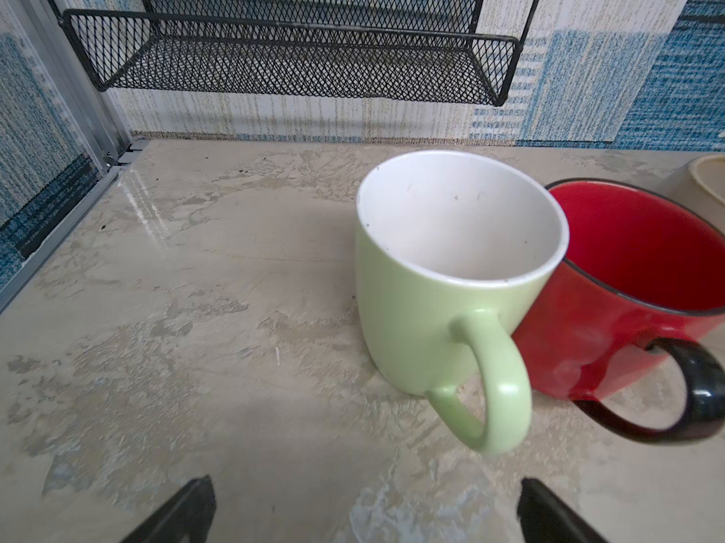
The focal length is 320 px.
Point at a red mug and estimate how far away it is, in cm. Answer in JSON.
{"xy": [649, 280], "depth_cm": 17.9}
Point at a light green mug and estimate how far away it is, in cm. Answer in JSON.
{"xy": [463, 230], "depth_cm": 17.2}
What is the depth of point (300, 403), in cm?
18.0
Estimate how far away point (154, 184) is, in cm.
31.1
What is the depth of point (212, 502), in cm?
8.9
